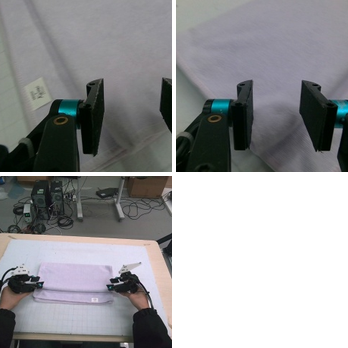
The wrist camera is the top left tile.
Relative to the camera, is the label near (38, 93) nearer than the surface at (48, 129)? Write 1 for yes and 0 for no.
0
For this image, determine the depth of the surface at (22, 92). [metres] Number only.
0.175
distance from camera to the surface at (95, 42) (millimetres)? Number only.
178
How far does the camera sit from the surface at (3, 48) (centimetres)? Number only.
21.6
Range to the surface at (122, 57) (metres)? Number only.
0.160
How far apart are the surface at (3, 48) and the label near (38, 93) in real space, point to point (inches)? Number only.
3.4
